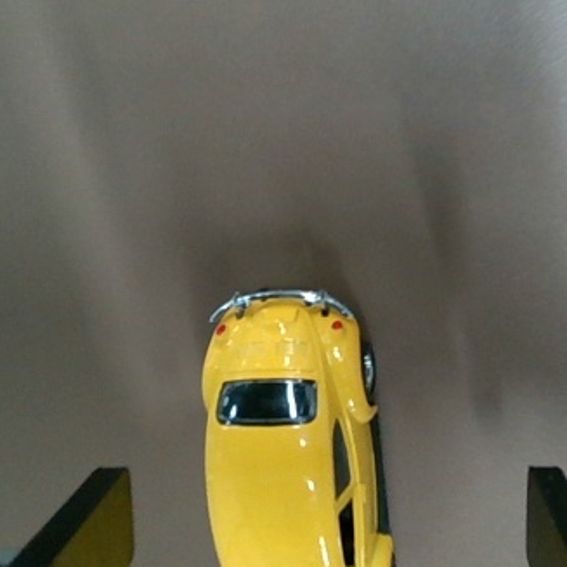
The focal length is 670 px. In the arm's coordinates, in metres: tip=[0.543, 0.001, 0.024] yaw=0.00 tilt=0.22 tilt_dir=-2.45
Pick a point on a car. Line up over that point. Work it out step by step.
Car: pixel (295, 488)
Going straight down, the gripper lands at: (336, 467)
Error right in the image ≈ -0.009 m
Error up in the image ≈ -0.004 m
Image right, in the arm's axes = (cos(yaw), sin(yaw)) = (cos(0.00), sin(0.00)) = (1.000, 0.000)
Image up, in the arm's axes = (-sin(yaw), cos(yaw)) = (0.000, 1.000)
Move = error right × image right + error up × image up = -0.009 × (1.000, 0.000) + (-0.004) × (0.000, 1.000) = (-0.009, -0.004) m
Target = tip + move = (0.543, 0.001) + (-0.009, -0.004) = (0.534, -0.003) m
Distance to move = √((-0.009)² + (-0.004)²) = 0.010 m
Lined up before moving (within 0.02 m)? 0.010 < 0.02, so yes
